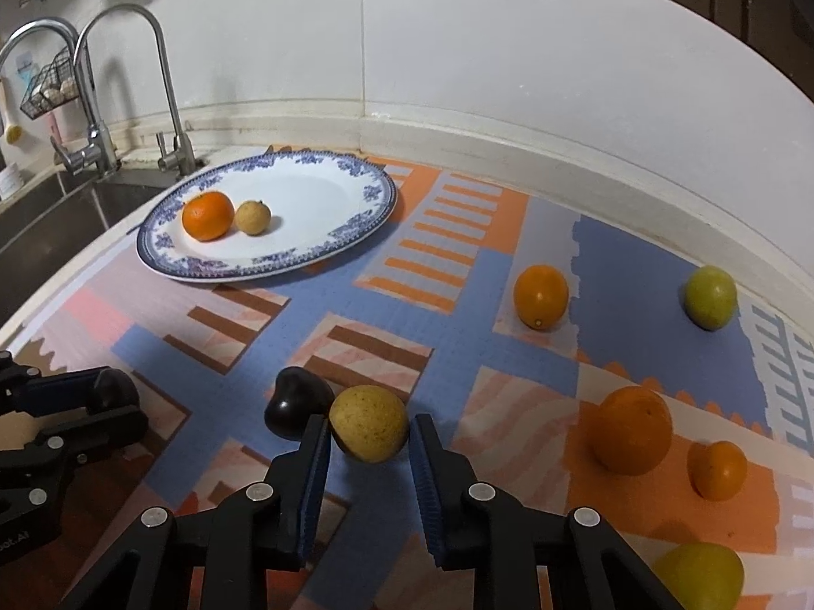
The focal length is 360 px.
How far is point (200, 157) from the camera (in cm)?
41.2
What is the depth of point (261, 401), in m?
0.157
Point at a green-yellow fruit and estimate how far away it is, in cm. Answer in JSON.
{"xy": [368, 417], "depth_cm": 11.0}
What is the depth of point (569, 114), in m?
0.249
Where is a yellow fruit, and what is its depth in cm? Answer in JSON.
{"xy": [252, 218], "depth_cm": 23.4}
